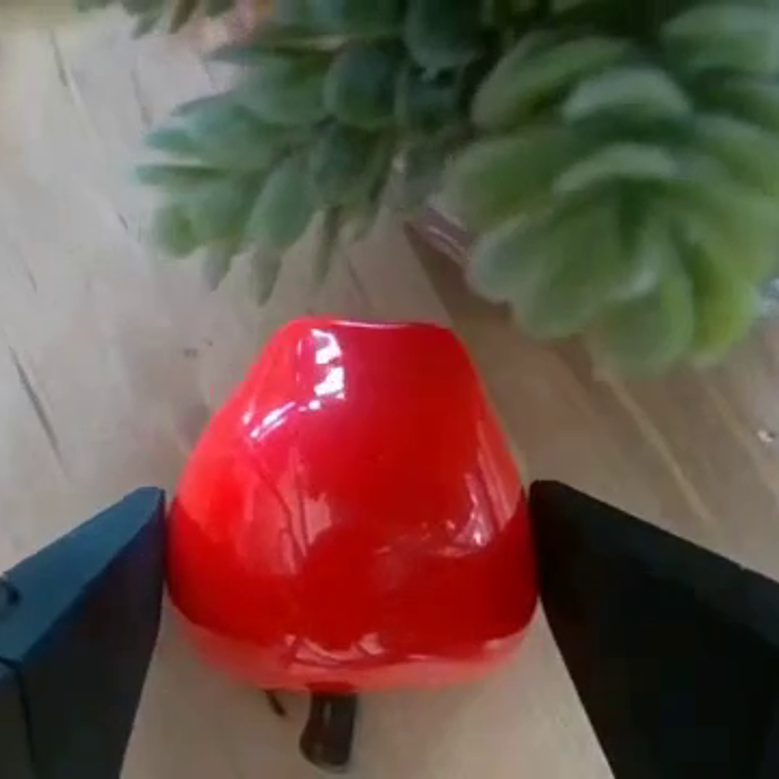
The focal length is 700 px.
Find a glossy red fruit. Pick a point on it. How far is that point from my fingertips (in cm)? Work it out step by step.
Where the fingertips would meet: pixel (361, 509), depth ~ 10.9 cm
Glossy red fruit: pixel (349, 509), depth ~ 9.0 cm
Forward = object depth - fingertip depth = 9.0 - 10.9 = -1.9 cm
Right of the fingertips ~ -0.3 cm
Down from the fingertips ~ -0.3 cm
Distance = sqrt(forward**2 + right**2 + down**2) = sqrt((-1.9)**2 + (-0.3)**2 + (-0.3)**2) = 1.9 cm
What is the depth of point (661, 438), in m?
0.113
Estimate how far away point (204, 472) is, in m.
0.098
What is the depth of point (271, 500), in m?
0.092
